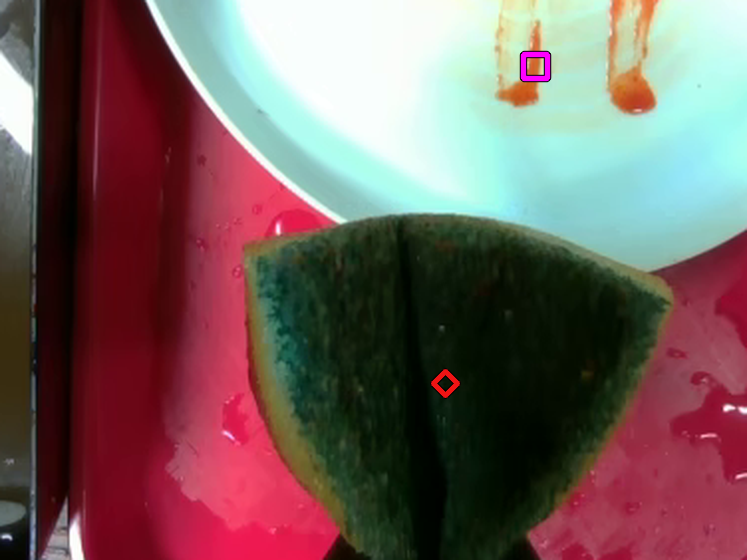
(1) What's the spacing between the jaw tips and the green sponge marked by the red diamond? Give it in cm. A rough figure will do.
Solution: Estimated at 4 cm.
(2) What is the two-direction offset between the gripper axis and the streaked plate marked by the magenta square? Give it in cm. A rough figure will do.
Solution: That's 3 cm right and 6 cm up.
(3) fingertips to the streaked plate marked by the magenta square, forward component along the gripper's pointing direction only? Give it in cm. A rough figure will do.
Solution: 10 cm along the approach axis.
